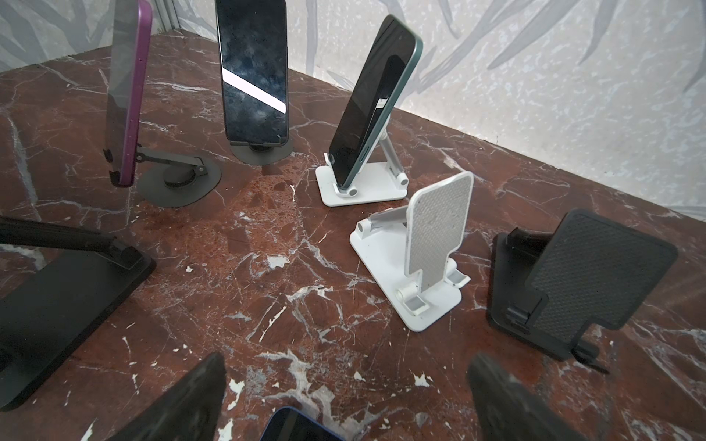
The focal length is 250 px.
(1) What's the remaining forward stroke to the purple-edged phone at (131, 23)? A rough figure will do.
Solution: 6 in
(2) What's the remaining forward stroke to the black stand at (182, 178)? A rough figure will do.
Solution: 8 in
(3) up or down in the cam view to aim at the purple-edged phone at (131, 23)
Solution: up
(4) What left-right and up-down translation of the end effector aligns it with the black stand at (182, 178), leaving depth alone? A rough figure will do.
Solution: left: 7 in, up: 0 in
